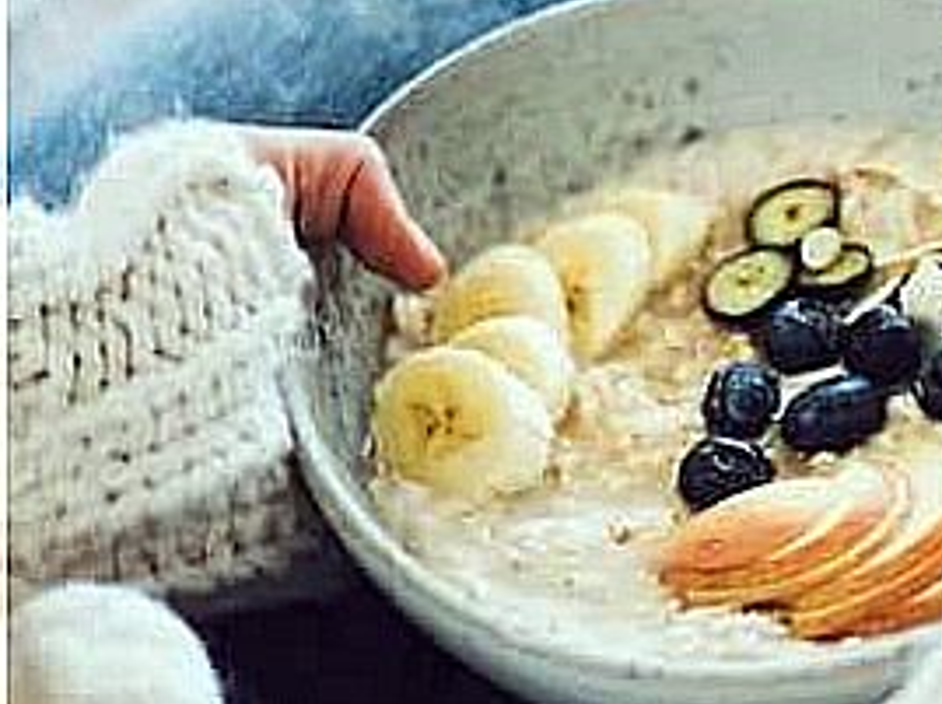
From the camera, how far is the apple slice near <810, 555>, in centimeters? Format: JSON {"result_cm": 105.7}
